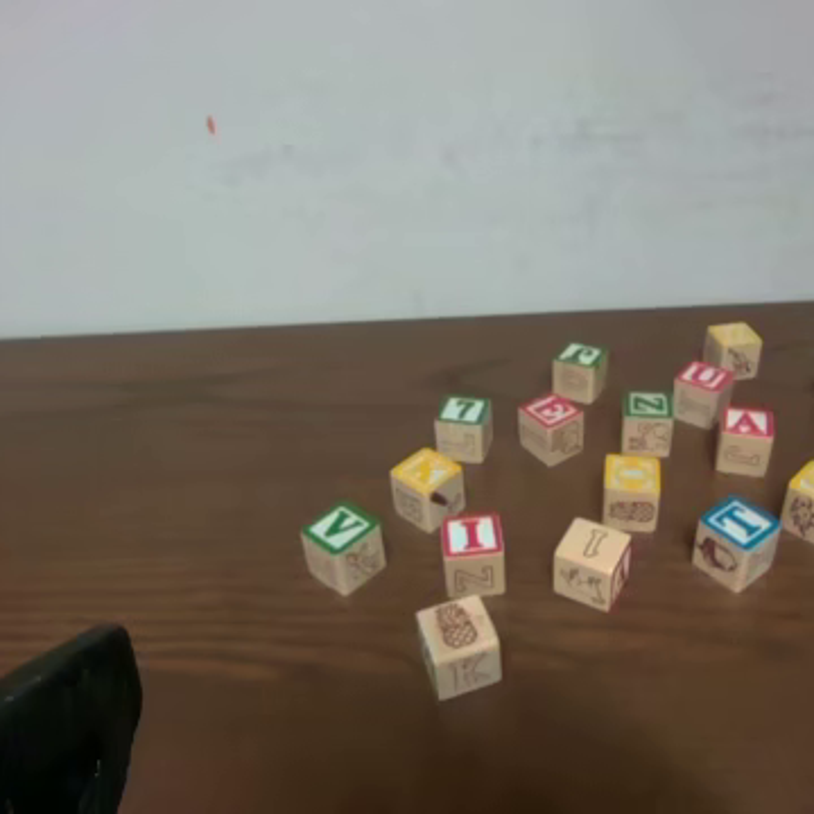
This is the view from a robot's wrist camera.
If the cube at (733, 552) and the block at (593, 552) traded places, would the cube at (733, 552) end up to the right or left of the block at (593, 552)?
left

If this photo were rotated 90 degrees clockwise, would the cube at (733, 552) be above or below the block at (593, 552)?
below

